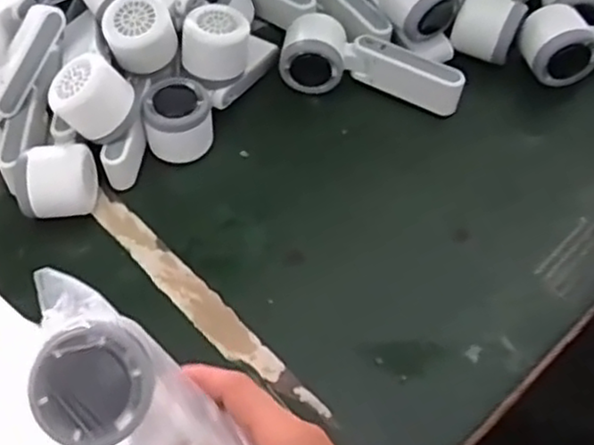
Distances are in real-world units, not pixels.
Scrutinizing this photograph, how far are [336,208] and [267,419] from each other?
0.852 ft

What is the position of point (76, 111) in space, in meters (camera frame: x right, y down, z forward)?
(-0.178, -0.090, 0.551)

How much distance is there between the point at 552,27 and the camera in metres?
0.646

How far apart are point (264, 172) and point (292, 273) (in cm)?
10.7

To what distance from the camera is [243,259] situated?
1.791 ft

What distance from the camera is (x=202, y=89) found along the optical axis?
0.600 meters

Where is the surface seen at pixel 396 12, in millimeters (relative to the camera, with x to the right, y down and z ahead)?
(92, -196, 653)

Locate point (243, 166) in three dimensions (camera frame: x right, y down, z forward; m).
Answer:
(-0.047, -0.049, 0.613)

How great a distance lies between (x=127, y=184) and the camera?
1.946 feet

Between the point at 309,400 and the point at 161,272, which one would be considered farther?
the point at 161,272

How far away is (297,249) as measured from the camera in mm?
553

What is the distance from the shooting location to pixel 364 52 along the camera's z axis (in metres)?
0.640

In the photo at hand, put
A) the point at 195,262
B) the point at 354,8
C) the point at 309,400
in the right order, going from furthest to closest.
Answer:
the point at 354,8, the point at 195,262, the point at 309,400

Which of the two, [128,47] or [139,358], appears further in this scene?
[128,47]

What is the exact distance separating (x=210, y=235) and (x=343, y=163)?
135 millimetres

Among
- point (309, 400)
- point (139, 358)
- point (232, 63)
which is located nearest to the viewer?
point (139, 358)

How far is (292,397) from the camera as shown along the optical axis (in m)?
0.493

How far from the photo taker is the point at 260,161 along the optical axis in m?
0.613

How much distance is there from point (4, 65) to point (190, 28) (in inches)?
6.56

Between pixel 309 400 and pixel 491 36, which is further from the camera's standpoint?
pixel 491 36

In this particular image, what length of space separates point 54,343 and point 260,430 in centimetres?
10.8

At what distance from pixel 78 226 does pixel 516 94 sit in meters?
0.419

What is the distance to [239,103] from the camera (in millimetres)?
645
